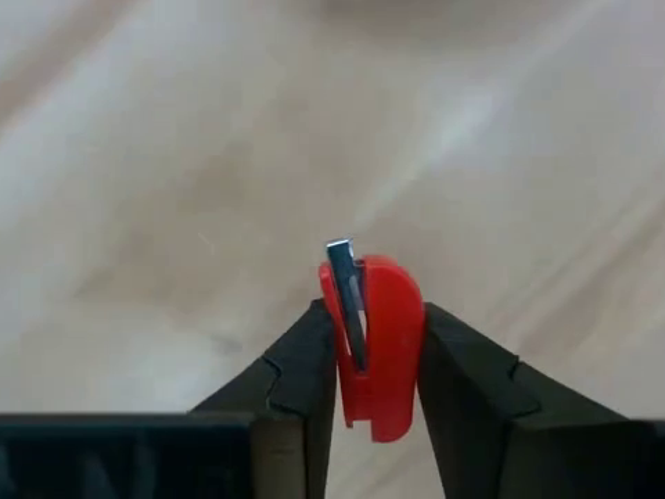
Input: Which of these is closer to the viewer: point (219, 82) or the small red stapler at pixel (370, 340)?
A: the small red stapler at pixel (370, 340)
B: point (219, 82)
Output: A
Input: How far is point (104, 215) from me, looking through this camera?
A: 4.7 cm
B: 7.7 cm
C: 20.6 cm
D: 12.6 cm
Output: D
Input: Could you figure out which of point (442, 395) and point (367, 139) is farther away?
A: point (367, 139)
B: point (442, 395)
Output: A
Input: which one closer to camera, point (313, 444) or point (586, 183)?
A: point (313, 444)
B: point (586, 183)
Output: A
